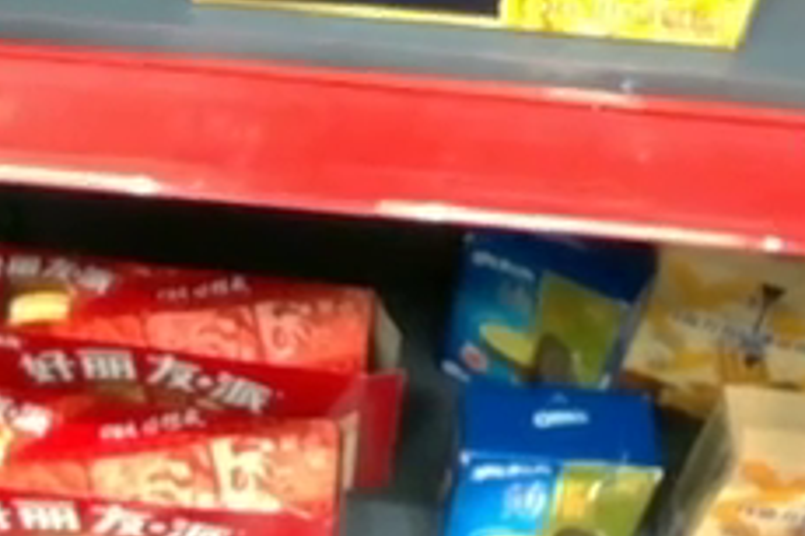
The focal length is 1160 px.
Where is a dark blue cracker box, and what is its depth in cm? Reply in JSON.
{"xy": [558, 471], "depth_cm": 47.4}
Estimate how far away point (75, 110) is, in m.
0.28
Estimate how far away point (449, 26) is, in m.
0.29
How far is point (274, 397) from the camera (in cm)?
50.4
